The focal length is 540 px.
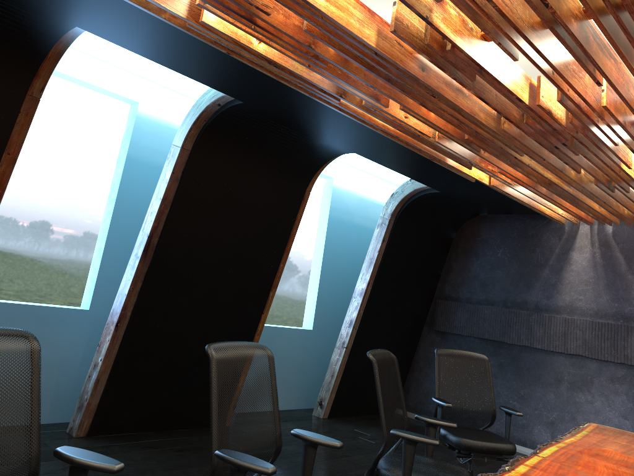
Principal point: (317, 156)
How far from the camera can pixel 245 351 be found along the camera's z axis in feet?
9.43

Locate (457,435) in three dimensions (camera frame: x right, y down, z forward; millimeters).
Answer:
(1171, 2327, 4535)

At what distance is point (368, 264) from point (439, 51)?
4721 millimetres

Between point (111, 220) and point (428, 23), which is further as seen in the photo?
point (111, 220)

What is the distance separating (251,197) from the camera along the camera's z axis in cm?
561

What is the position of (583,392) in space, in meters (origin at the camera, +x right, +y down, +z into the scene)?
(3.25, 2.86, 6.61)

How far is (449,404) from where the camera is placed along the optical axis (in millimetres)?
4584

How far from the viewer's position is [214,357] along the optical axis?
8.57 ft

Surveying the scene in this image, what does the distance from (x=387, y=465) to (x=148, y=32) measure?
10.4 ft

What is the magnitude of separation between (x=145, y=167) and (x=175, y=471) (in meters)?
3.01

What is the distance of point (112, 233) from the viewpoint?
568 centimetres

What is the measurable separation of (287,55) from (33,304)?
12.2 ft

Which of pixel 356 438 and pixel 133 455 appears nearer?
pixel 133 455

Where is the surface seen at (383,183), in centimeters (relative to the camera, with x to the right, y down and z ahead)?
(113, 45, 919)

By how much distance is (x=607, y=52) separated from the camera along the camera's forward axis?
300 cm

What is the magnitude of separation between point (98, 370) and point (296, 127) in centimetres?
283

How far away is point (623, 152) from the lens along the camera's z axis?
14.2 ft

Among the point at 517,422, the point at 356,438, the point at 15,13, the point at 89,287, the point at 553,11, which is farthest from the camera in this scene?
the point at 517,422

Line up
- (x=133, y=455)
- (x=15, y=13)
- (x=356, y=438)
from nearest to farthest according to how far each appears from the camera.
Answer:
(x=15, y=13) < (x=133, y=455) < (x=356, y=438)

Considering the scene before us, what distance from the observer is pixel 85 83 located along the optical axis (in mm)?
5641

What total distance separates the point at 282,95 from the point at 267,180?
152 cm

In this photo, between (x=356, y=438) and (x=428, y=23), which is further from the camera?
(x=356, y=438)

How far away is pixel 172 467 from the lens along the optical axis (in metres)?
4.45
